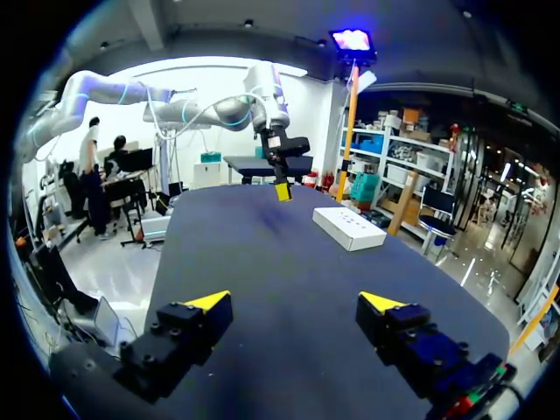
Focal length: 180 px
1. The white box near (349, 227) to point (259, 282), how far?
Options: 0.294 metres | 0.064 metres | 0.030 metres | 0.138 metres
0.294 metres
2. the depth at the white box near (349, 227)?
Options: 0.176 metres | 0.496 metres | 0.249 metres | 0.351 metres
0.496 metres
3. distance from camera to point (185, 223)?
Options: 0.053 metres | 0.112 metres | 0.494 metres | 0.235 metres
0.494 metres
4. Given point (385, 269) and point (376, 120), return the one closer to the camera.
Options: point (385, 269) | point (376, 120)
point (385, 269)
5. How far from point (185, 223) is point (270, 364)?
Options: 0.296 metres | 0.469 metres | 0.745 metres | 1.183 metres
0.469 metres
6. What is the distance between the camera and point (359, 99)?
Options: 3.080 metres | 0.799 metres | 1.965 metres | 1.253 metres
3.080 metres
